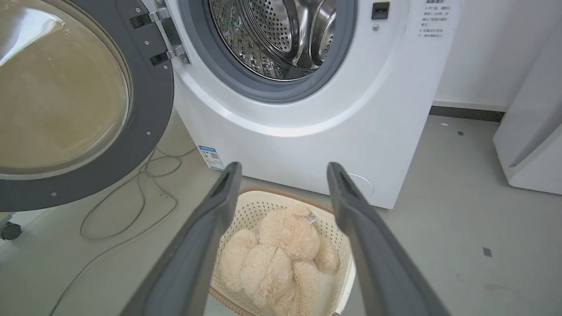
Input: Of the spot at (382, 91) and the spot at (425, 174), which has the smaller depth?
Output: the spot at (382, 91)
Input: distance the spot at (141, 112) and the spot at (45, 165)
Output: 18.6 cm
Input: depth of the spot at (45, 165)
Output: 35.8 cm
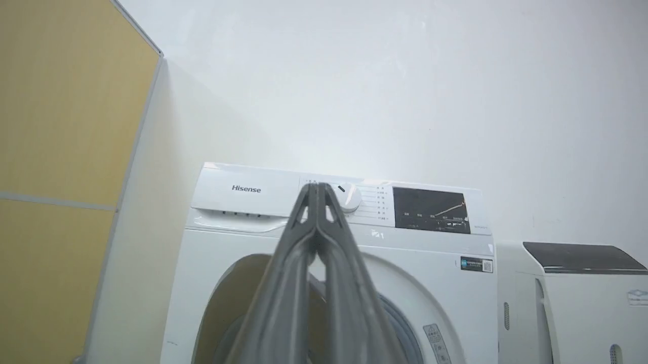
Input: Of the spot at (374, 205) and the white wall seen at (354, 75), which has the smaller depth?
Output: the spot at (374, 205)
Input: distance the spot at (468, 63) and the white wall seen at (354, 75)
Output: 47.4 cm
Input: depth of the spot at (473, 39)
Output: 100.8 cm
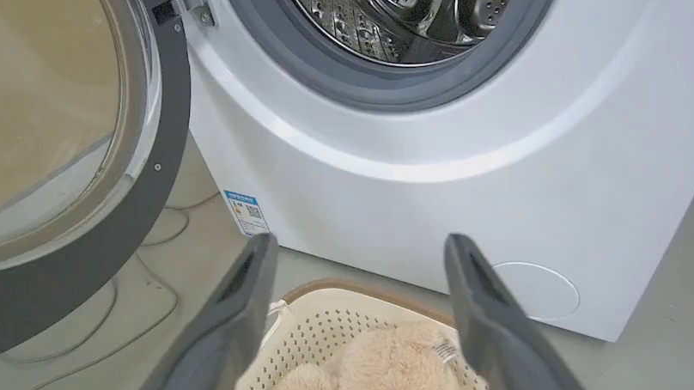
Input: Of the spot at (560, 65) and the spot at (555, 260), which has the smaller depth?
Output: the spot at (560, 65)
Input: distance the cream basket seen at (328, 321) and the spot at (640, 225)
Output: 35.7 cm
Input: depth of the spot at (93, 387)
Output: 62.5 cm
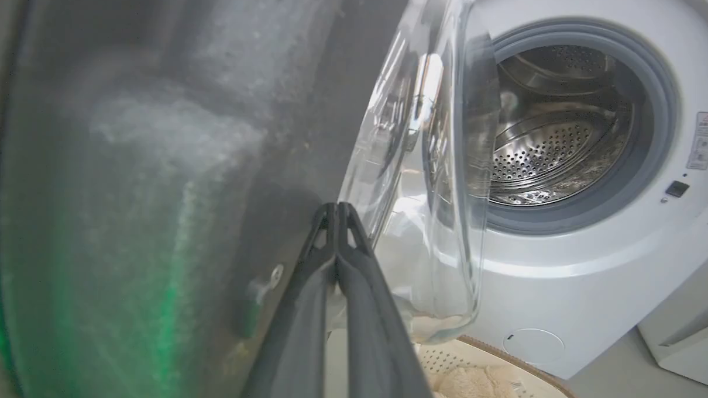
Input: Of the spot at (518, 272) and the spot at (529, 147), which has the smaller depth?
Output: the spot at (518, 272)
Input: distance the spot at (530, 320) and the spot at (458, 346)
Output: 18.1 cm
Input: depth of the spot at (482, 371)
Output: 49.4 cm
